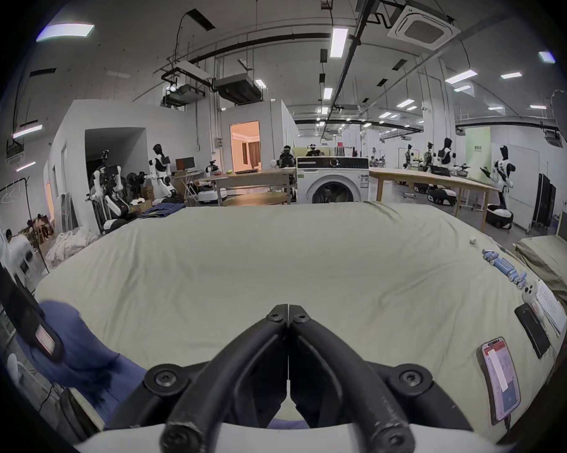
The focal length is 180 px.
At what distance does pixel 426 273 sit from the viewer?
32.5cm

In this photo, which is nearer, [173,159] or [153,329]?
[153,329]

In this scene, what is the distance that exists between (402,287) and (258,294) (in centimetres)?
30.2

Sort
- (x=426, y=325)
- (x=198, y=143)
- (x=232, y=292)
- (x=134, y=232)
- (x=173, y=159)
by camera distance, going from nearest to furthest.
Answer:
1. (x=426, y=325)
2. (x=232, y=292)
3. (x=134, y=232)
4. (x=173, y=159)
5. (x=198, y=143)

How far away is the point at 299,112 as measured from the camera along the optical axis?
23.538ft

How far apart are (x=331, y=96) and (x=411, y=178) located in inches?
273.83

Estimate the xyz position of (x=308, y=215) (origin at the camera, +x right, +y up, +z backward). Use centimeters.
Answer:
(11.3, 4.9, -79.0)

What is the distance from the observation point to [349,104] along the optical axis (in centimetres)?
664.7

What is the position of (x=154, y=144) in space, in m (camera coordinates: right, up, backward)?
(-3.638, 2.316, -3.792)

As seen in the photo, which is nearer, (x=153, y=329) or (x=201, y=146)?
(x=153, y=329)

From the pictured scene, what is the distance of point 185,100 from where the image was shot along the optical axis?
431.0 cm

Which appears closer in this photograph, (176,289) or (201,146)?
(176,289)

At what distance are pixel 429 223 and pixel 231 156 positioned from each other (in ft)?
21.590

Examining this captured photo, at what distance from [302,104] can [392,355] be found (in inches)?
355.02

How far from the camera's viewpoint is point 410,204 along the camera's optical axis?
0.880m

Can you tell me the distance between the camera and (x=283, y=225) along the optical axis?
2.258 ft

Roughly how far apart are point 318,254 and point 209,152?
6.192 m

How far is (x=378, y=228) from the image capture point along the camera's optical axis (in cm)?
59.2

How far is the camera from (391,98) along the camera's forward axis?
18.199 ft

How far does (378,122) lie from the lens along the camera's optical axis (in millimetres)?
6152

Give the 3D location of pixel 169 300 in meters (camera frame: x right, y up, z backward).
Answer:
(-0.242, -0.156, -0.306)

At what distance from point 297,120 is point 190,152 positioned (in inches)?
190.45

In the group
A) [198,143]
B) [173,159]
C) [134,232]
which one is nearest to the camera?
[134,232]
